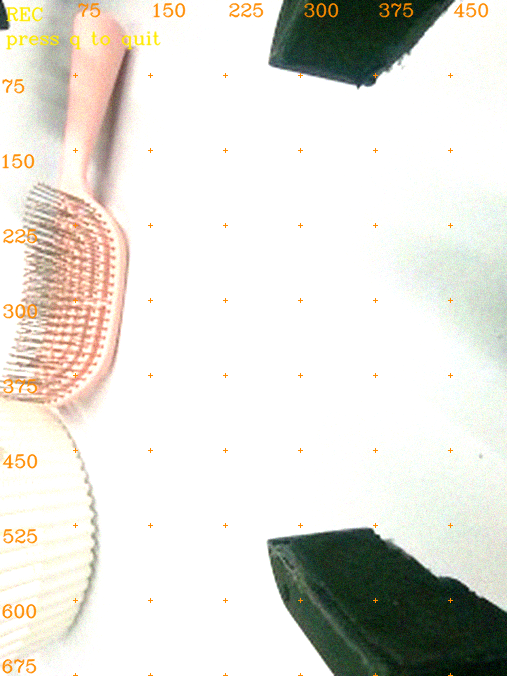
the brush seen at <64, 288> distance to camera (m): 0.27
